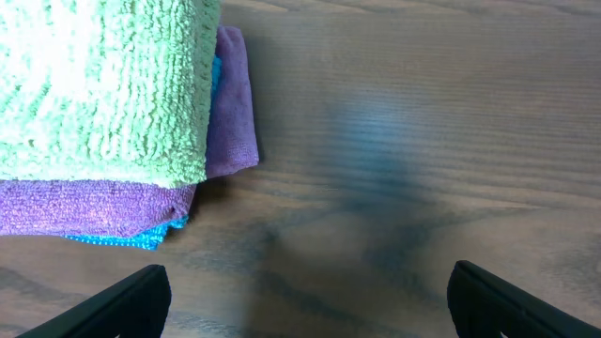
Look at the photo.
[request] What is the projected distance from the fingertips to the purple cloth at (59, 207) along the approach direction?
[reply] 31 millimetres
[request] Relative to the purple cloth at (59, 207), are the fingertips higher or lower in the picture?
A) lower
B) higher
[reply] A
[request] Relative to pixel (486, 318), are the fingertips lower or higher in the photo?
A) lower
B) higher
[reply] B
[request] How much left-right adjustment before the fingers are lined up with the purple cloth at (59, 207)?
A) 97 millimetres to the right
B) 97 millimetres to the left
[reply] B
